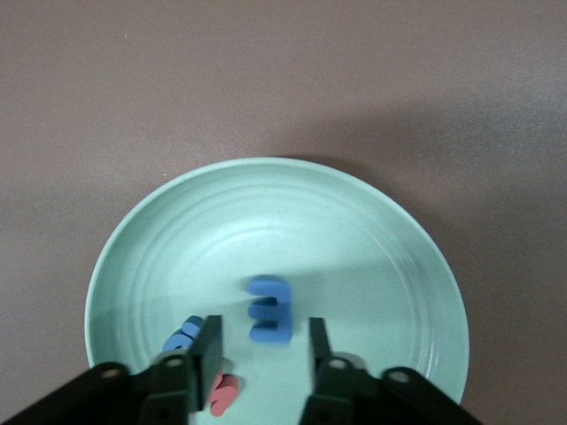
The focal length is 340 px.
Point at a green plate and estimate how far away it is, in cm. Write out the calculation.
Location: (236, 220)
Edge pixels: (89, 291), (458, 291)
Size in the image = 458 - 89 = 369 px
True size: about 18.7 cm
Distance from the camera = focal length * true size / size in the image = 340 * 18.7 / 369 = 17.2 cm
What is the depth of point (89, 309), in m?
0.183
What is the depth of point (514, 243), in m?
0.181
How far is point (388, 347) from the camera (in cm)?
19.1
